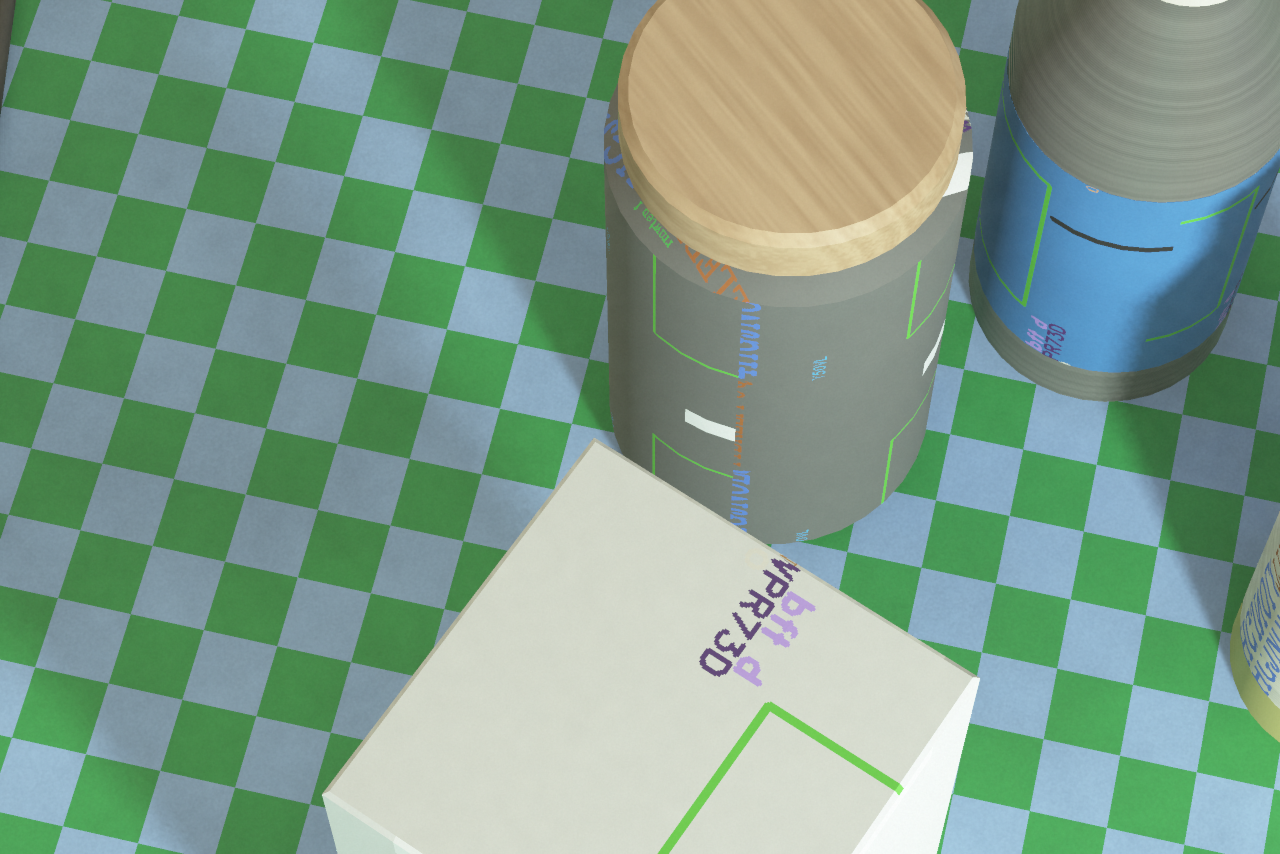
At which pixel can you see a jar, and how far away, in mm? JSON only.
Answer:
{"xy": [782, 251], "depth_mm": 620}

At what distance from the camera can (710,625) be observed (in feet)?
1.63

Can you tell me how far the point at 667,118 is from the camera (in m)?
0.63

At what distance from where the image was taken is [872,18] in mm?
637

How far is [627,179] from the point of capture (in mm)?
642

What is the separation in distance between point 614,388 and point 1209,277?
0.13m

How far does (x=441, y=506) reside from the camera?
0.75 meters

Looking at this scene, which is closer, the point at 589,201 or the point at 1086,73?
the point at 1086,73

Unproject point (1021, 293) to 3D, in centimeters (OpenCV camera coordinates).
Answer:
(8.2, -2.9, 73.0)

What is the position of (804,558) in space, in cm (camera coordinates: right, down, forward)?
(3.6, 2.9, 74.1)

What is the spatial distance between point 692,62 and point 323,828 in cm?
18.9

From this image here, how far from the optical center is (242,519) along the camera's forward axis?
74.5 cm

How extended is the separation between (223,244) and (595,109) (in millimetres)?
92

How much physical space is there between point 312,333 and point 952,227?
180 mm

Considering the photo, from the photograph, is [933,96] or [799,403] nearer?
[933,96]

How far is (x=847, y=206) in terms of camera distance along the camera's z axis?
0.62 m

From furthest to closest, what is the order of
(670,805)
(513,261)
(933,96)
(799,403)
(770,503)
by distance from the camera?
(513,261) → (770,503) → (799,403) → (933,96) → (670,805)

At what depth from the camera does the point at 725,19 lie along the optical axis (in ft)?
2.09
